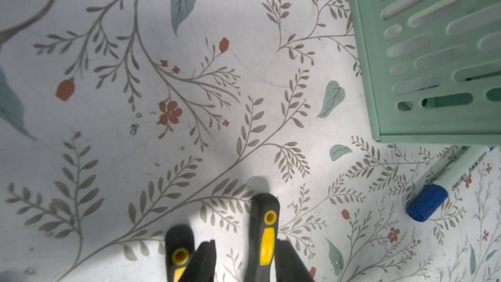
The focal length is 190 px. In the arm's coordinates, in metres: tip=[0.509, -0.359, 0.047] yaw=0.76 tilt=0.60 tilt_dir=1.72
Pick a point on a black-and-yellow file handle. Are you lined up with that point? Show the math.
Black-and-yellow file handle: pixel (264, 203)
Where the gripper would land if lowered vertically: (227, 230)
Gap right in the picture: about 0.020 m
Gap up in the picture: about 0.017 m
Picture right, in the arm's axes = (cos(yaw), sin(yaw)) = (cos(0.76), sin(0.76)) = (0.725, 0.689)
Picture up, in the arm's axes = (-sin(yaw), cos(yaw)) = (-0.689, 0.725)
Move = gap right * picture right + gap up * picture up = 0.020 * (0.725, 0.689) + 0.017 * (-0.689, 0.725) = (0.003, 0.026) m
Goal = tip + move = (0.509, -0.359) + (0.003, 0.026) = (0.512, -0.333) m
Length of the move = sqrt(0.003^2 + 0.026^2) = 0.026 m
Lined up (within 0.02 m)? 0.026 >= 0.02, so no
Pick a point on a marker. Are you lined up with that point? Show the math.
Marker: pixel (459, 169)
Where the gripper would land if lowered vertically: (227, 230)
Gap right in the picture: about 0.226 m
Gap up in the picture: about 0.025 m
Picture right, in the arm's axes = (cos(yaw), sin(yaw)) = (cos(0.76), sin(0.76)) = (0.725, 0.689)
Picture up, in the arm's axes = (-sin(yaw), cos(yaw)) = (-0.689, 0.725)
Move = gap right * picture right + gap up * picture up = 0.226 * (0.725, 0.689) + 0.025 * (-0.689, 0.725) = (0.147, 0.174) m
Goal = tip + move = (0.509, -0.359) + (0.147, 0.174) = (0.656, -0.185) m
Length of the move = sqrt(0.147^2 + 0.174^2) = 0.228 m
Lined up (within 0.02 m)? 0.228 >= 0.02, so no
